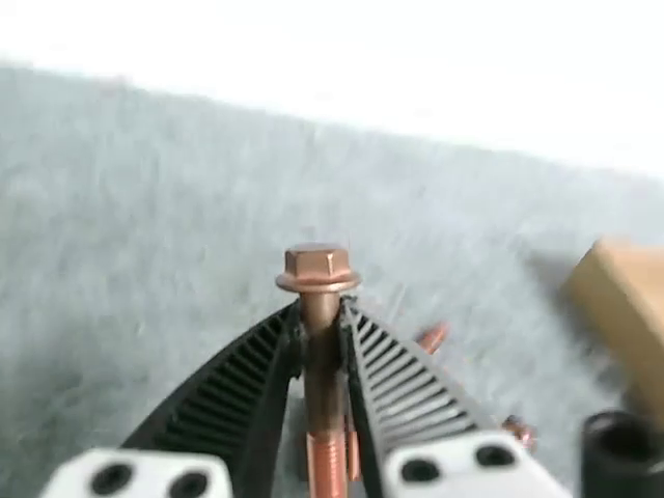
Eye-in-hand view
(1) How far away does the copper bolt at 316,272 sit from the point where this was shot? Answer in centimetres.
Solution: 11.5
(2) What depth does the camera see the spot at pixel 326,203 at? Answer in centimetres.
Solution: 32.9
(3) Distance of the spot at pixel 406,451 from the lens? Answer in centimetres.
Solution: 7.2
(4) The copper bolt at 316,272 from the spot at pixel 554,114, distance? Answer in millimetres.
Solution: 473
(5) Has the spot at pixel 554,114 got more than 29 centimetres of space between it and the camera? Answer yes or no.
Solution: Yes
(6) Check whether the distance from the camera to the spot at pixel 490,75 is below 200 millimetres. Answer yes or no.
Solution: No
